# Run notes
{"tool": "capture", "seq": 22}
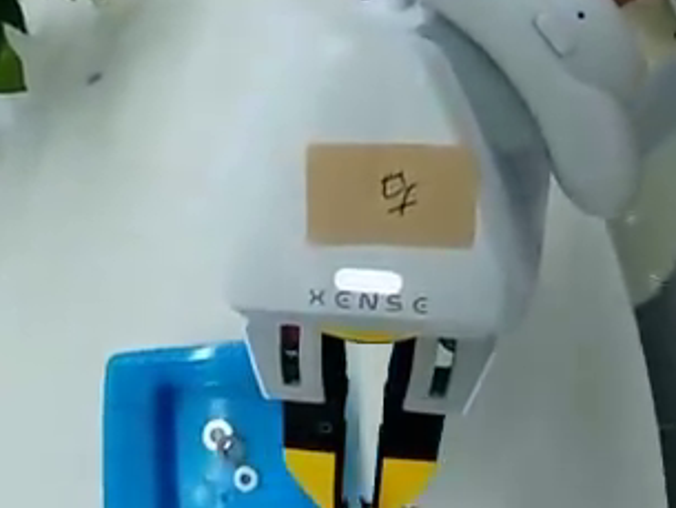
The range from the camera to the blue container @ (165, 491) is 25.6 centimetres.
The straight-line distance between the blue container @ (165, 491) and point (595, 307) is 31.4 centimetres.
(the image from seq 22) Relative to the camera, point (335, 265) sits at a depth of 7.1 centimetres.
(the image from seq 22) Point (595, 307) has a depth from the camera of 28.8 centimetres.
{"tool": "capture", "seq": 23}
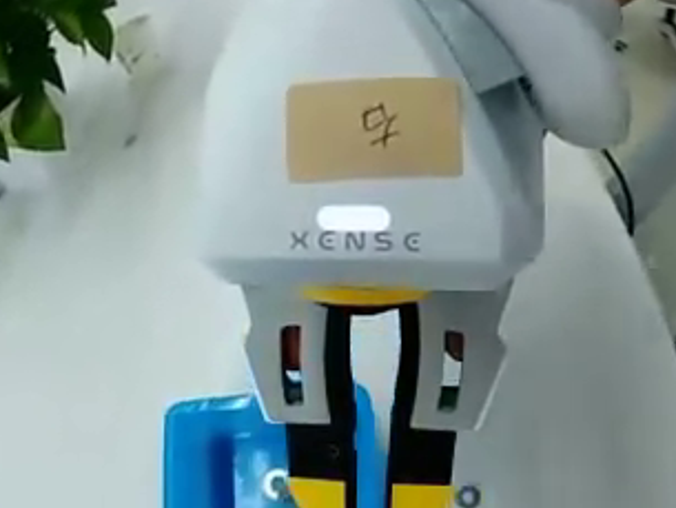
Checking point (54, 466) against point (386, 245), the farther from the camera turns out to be point (54, 466).
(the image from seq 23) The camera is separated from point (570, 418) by 26.0 centimetres.
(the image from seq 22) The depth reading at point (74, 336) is 32.1 centimetres.
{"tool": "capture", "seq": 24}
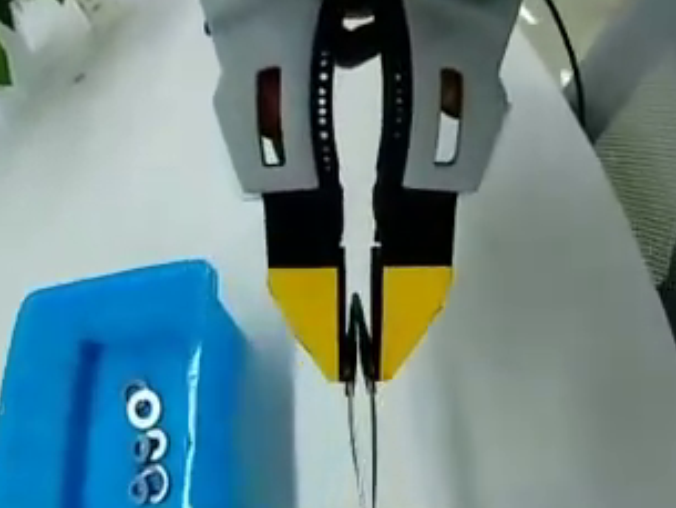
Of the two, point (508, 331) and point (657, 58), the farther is point (657, 58).
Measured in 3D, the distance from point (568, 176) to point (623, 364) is 12.7 centimetres.
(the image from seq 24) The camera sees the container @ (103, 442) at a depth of 21.4 centimetres.
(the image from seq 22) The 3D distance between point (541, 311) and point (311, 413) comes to 19.6 centimetres.
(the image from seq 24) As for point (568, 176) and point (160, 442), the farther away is point (568, 176).
